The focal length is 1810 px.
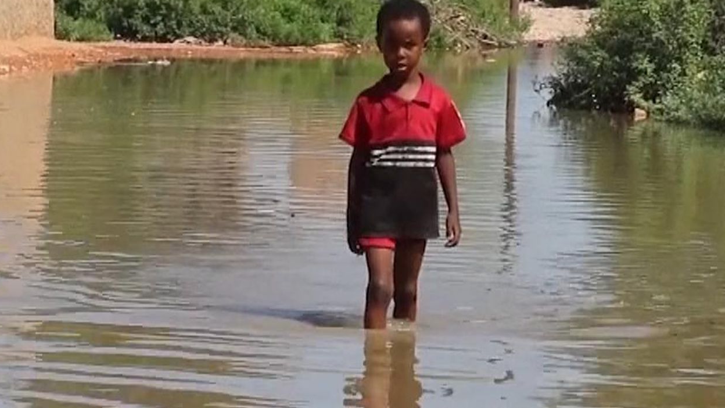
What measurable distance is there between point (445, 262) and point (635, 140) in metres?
8.64

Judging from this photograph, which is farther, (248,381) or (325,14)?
(325,14)

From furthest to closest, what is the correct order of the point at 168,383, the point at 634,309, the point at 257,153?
the point at 257,153 > the point at 634,309 > the point at 168,383

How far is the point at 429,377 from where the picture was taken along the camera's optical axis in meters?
6.85

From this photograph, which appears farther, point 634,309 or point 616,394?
point 634,309

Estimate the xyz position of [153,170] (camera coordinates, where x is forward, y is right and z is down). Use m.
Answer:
(13.72, -1.58, -0.26)

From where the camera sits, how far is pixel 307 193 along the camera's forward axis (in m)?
12.8

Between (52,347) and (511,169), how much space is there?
27.0ft

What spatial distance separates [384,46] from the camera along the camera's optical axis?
23.8ft

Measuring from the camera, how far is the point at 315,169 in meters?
14.4

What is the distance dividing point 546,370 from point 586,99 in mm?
15749

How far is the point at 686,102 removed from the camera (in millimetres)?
20014

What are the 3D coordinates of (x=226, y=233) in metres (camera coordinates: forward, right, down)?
(10.66, -0.80, 0.18)

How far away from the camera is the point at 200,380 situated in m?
6.60

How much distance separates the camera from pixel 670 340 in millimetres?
7732

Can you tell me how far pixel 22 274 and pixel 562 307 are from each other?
8.68 feet

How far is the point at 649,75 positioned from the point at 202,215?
11.0m

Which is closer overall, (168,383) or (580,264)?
(168,383)

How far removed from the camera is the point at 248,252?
1001 cm

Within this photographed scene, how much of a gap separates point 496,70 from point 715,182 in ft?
56.8

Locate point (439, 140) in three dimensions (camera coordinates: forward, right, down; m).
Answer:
(7.43, 0.32, -0.26)

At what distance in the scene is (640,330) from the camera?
794cm

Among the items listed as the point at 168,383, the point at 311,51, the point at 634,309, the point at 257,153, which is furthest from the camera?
the point at 311,51
